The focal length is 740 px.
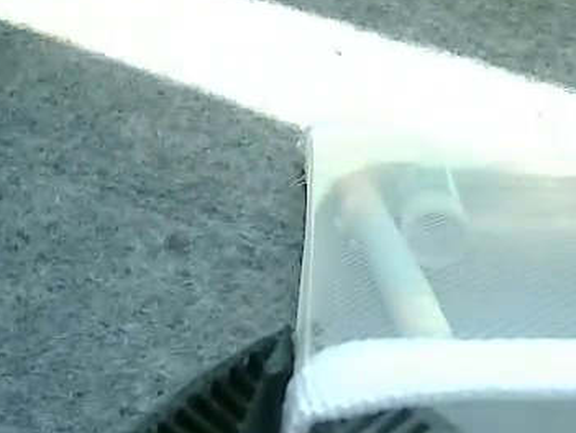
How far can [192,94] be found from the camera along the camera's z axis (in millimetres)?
313

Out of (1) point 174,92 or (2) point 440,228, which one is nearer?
(2) point 440,228

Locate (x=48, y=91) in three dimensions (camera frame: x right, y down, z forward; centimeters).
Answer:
(-10.0, -5.2, 31.5)

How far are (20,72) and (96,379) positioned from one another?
138mm

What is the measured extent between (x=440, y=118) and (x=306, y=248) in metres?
0.08

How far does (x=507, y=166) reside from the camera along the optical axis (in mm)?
287

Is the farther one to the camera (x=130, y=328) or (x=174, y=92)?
(x=174, y=92)

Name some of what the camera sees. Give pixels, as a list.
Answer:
- pouch [529, 371]

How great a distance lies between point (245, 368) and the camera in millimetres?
124

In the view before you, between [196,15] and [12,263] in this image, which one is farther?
[196,15]

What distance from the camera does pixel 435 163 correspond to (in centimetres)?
28.8

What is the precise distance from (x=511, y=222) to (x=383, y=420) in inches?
7.47

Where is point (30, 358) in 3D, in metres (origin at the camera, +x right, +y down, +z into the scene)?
(-0.091, 0.050, 0.266)

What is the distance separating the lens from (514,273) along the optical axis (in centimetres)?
25.4

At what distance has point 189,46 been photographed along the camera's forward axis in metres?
0.32

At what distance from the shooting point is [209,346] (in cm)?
26.6

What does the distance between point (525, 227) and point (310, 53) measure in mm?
119

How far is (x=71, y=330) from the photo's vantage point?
27.0 centimetres
